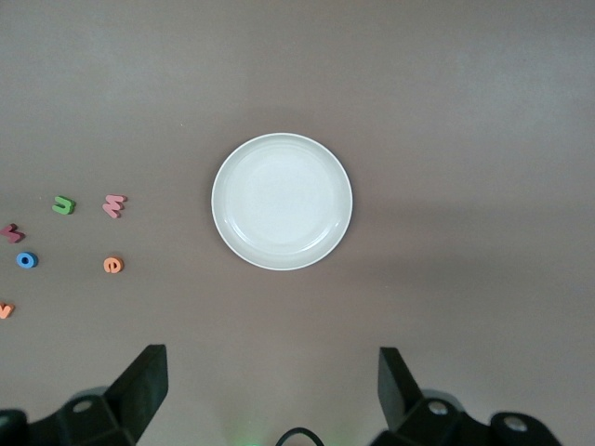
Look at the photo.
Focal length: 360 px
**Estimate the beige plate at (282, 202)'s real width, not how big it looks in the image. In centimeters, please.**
20.0

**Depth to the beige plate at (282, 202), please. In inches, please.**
20.8

